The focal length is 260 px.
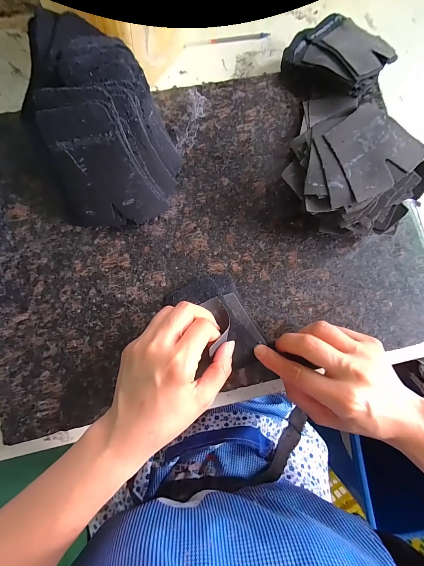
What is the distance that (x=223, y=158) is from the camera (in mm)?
306

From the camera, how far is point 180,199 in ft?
0.974

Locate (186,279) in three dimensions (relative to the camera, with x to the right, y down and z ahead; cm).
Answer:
(-2.8, -0.3, 28.8)

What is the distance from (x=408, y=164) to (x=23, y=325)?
0.402 meters

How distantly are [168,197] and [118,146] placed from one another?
8.4cm

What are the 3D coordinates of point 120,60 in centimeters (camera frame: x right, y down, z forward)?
(-7.4, -17.9, 20.7)

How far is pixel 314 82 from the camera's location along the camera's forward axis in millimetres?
310

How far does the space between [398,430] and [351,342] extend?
8.7cm

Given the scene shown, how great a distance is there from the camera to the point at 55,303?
0.275m

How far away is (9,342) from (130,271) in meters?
0.143

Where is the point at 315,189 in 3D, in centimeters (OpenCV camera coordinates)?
(9.6, -8.6, 23.7)

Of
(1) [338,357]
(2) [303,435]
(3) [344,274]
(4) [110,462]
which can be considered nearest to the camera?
(4) [110,462]

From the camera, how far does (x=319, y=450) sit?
0.390m

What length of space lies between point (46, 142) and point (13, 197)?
0.113 metres

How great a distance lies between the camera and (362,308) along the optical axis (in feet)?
0.970

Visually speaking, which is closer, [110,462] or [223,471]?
[110,462]

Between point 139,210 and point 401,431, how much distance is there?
323 millimetres

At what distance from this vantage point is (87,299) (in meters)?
0.279

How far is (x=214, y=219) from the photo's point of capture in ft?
0.976

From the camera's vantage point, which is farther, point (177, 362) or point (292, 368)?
point (292, 368)

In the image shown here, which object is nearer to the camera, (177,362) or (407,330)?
(177,362)

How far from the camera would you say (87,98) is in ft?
0.631

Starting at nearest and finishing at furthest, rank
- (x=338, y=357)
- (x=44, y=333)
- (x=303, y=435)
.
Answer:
(x=338, y=357)
(x=44, y=333)
(x=303, y=435)
